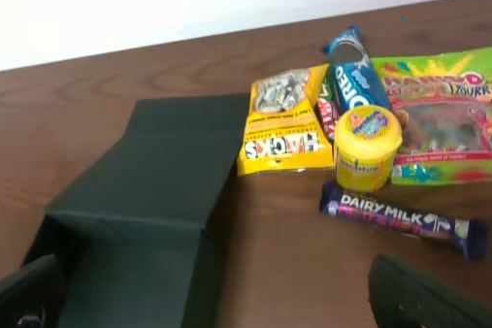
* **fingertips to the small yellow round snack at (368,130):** 24.1cm.
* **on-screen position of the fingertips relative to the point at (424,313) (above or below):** Above.
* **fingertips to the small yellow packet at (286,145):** 29.3cm.
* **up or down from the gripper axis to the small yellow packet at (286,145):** Down.
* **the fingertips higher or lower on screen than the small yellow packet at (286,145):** Lower.
